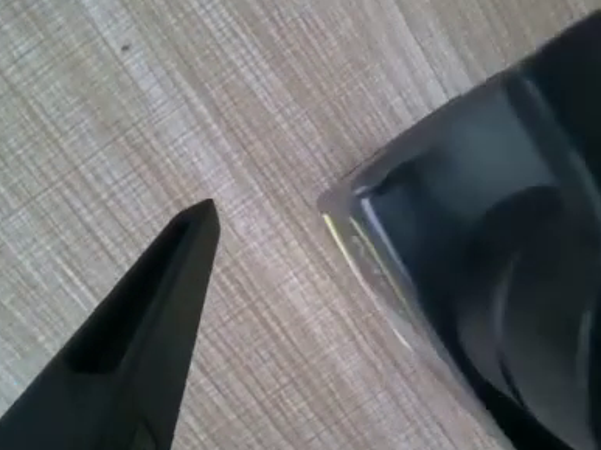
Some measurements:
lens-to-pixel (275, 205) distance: 17.5cm.
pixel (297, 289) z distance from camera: 18.0cm.
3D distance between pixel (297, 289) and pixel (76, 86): 9.6cm.
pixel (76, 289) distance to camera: 18.1cm.
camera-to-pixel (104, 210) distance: 17.7cm.
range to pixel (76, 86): 17.0cm.
